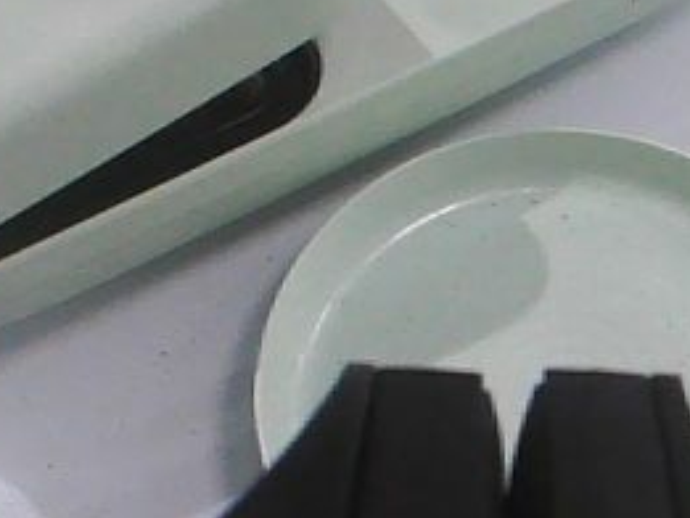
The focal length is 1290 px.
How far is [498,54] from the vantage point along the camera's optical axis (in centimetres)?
41.7

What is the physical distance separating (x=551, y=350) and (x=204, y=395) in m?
0.107

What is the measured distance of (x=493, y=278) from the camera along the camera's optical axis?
0.418 m

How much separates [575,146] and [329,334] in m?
0.104

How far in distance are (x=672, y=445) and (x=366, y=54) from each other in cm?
31.6

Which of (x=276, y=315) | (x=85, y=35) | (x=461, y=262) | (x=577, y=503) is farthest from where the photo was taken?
(x=461, y=262)

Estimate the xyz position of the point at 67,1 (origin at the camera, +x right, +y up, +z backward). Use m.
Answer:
(-0.072, 0.068, -0.350)

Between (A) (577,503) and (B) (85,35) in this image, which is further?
(B) (85,35)

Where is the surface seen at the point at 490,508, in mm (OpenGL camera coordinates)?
(11, -18, -95)

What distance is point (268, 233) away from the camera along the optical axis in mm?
439

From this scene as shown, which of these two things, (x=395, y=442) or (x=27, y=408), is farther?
(x=27, y=408)

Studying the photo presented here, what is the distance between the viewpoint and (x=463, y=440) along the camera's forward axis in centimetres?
10.4

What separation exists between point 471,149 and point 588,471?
13.33 inches

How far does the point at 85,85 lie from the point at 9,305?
0.074 meters

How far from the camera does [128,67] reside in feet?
1.137

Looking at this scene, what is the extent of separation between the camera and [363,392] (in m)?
0.110

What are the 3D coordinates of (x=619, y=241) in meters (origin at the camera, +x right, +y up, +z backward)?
(0.091, 0.005, -0.423)

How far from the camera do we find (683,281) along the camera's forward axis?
1.353ft

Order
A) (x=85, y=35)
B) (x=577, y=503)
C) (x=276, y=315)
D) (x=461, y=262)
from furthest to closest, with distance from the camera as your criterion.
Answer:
(x=461, y=262)
(x=276, y=315)
(x=85, y=35)
(x=577, y=503)

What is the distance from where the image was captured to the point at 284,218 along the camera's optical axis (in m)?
0.442

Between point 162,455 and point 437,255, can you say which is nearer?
point 162,455

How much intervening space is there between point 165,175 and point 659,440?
11.54 inches

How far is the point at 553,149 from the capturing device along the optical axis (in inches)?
16.99
